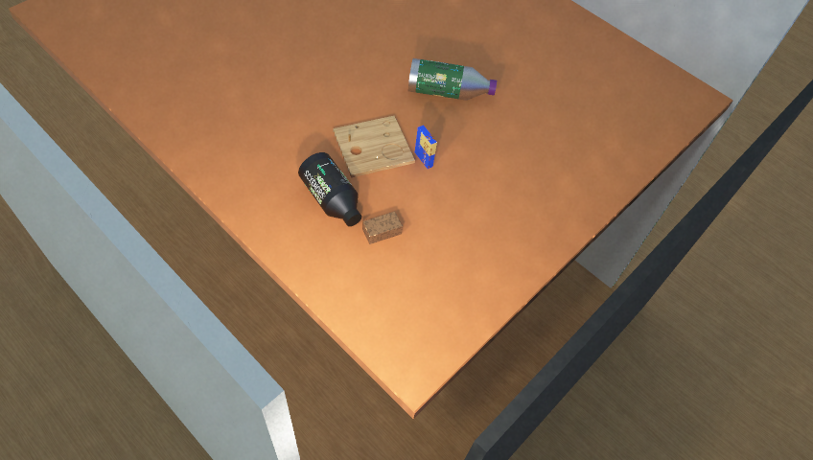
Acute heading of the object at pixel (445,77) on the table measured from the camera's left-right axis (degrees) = 8
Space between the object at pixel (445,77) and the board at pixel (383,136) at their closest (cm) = 6.5
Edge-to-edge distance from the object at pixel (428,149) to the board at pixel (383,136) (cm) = 0.8
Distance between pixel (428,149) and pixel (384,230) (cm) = 18.1
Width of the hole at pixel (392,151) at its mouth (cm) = 4.1
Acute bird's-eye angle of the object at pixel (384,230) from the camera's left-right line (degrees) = 24
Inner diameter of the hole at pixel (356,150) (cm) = 2.2
